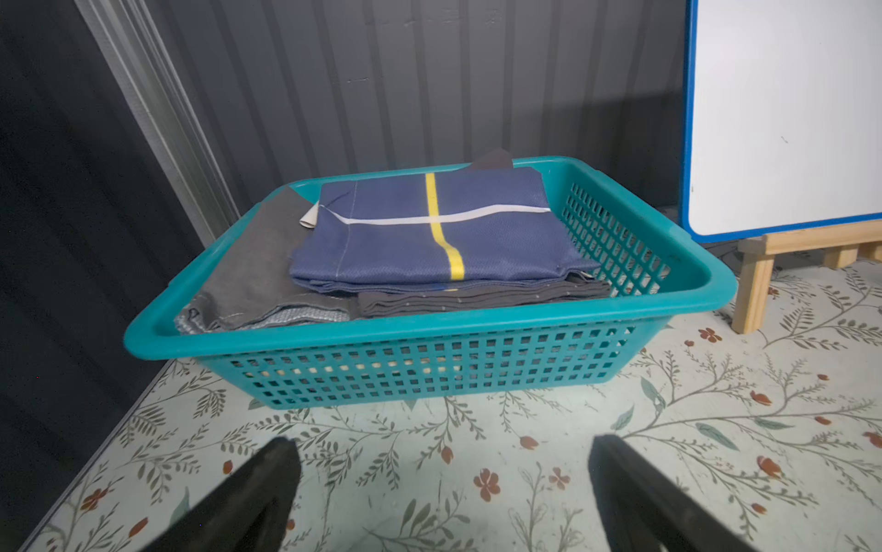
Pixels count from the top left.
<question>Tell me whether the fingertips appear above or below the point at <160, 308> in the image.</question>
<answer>below</answer>
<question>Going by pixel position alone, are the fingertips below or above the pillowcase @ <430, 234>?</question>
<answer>below</answer>
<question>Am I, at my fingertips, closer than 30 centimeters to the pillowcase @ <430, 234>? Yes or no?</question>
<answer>yes</answer>
